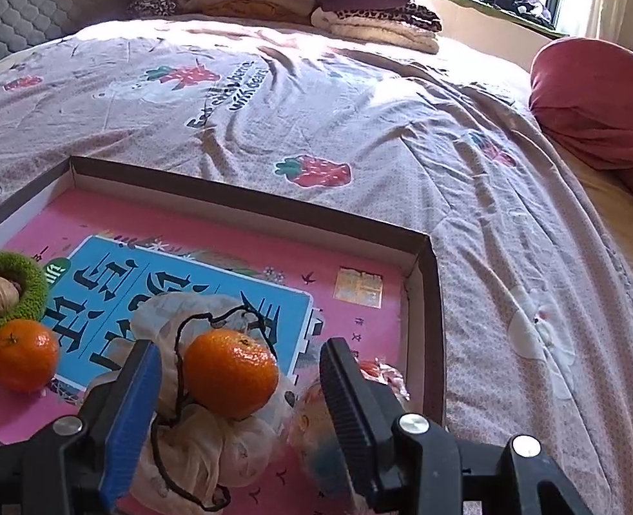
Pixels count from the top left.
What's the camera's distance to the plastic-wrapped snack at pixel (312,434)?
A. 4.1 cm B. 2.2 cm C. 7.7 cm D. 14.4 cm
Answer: D. 14.4 cm
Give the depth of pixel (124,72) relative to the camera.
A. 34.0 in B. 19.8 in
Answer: B. 19.8 in
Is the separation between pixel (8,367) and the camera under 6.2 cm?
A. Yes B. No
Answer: B. No
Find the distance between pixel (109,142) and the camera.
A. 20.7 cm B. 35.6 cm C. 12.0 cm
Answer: B. 35.6 cm
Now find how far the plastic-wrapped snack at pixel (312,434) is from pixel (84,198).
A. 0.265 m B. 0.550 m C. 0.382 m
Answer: A. 0.265 m
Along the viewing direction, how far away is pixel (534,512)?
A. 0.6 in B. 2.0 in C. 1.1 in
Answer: B. 2.0 in
